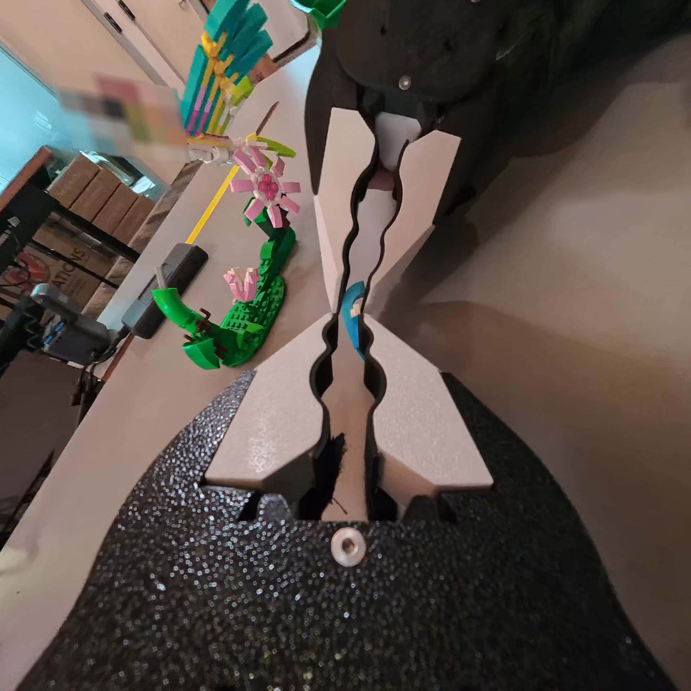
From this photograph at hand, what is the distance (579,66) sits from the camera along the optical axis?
20.0cm

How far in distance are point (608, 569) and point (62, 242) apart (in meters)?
4.290

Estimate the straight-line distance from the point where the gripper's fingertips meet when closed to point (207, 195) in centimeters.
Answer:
46.7

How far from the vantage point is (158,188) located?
346.9 centimetres

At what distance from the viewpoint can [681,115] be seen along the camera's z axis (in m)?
0.152

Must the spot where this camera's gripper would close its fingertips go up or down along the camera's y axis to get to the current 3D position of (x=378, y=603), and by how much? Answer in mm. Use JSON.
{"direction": "down", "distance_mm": 54}

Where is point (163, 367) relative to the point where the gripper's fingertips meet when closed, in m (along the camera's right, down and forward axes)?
(-0.193, 0.038, 0.154)

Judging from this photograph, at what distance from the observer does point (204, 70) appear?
16.2cm

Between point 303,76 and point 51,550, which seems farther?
point 303,76

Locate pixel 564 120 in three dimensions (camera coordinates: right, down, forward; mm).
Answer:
(143, -146, 189)

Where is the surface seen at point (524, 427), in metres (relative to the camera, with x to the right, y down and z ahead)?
(0.078, 0.036, 0.127)

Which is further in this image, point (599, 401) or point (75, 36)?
point (75, 36)

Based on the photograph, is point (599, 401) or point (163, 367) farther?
point (163, 367)

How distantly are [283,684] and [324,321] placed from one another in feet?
0.332

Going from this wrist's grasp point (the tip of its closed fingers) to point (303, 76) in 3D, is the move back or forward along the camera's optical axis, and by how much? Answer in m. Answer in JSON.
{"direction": "forward", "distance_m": 0.358}

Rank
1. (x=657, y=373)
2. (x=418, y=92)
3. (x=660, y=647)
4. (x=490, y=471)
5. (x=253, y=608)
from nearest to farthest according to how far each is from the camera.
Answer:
(x=253, y=608) < (x=490, y=471) < (x=660, y=647) < (x=657, y=373) < (x=418, y=92)

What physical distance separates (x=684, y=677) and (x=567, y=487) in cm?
5.0

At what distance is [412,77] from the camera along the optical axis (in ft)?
0.437

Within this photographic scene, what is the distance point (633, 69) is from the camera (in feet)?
0.587

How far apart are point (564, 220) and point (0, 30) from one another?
4477 mm

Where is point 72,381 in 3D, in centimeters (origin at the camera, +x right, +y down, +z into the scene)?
(-38.9, 5.1, 41.3)

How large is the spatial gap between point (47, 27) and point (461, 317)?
4.602 m

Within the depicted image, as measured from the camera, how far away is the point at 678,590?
3.51 inches

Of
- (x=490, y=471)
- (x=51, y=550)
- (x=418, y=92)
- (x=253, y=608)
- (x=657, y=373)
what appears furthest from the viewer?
(x=51, y=550)

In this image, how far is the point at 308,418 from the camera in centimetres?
7.9

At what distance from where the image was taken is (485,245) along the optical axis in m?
0.177

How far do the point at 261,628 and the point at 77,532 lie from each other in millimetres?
330
